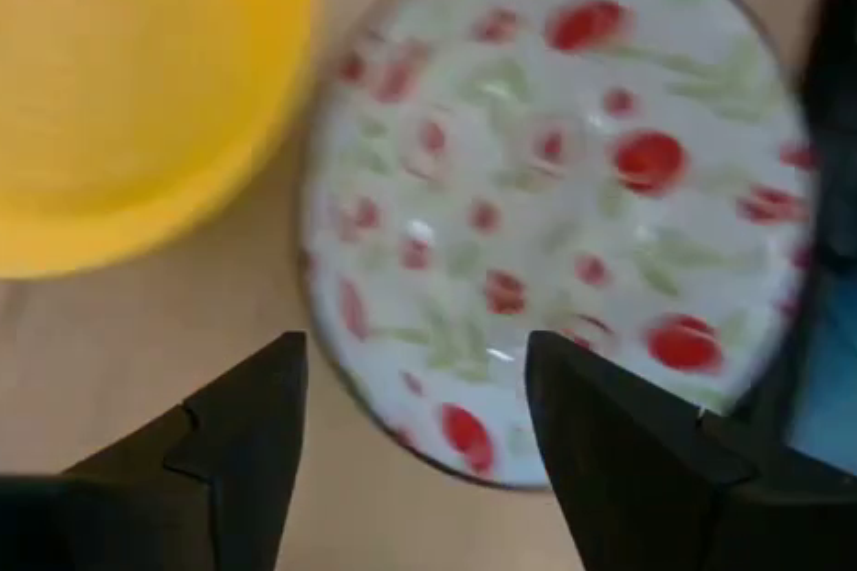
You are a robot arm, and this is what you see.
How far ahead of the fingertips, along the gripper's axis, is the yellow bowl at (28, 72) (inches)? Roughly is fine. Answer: About 2 in.
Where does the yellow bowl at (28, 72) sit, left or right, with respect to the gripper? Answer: My answer: left.
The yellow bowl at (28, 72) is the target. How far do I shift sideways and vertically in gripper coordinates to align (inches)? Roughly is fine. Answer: The gripper should go 3 in to the left and 2 in up.
